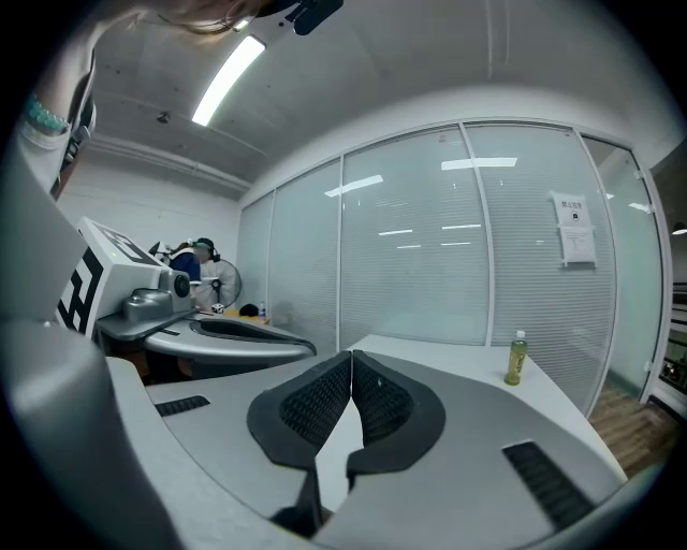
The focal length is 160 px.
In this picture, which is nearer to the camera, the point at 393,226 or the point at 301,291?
the point at 393,226

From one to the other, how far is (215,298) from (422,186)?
9.448 ft

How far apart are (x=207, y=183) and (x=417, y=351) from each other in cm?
365.8

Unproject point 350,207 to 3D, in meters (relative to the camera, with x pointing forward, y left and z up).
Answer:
(1.322, -0.029, 0.563)

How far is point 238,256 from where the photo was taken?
7.762ft

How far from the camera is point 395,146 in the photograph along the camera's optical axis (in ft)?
3.727

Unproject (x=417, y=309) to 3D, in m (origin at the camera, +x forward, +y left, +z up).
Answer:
(1.017, -0.465, -0.239)

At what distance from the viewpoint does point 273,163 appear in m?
2.068

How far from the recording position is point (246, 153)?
2.310 m

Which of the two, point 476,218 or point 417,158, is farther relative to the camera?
point 417,158

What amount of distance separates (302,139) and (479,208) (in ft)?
7.306

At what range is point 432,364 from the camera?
2.174ft

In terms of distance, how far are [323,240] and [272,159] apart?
1.901 meters

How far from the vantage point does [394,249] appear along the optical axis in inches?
44.09

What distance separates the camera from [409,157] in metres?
1.077

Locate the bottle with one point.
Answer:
(516,360)

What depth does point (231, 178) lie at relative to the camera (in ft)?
6.892

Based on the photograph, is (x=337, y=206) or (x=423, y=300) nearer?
(x=423, y=300)
